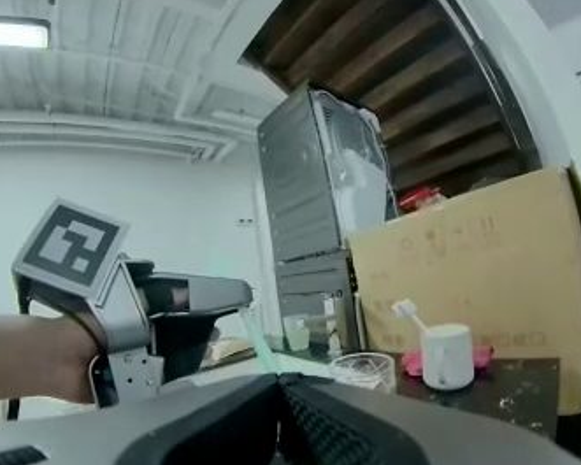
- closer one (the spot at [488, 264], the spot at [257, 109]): the spot at [488, 264]
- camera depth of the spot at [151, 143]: 2.45 metres
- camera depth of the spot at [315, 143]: 1.15 metres
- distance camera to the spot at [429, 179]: 2.21 metres
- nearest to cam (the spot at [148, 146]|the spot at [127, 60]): the spot at [127, 60]
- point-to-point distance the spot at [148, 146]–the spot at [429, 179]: 2.70 metres
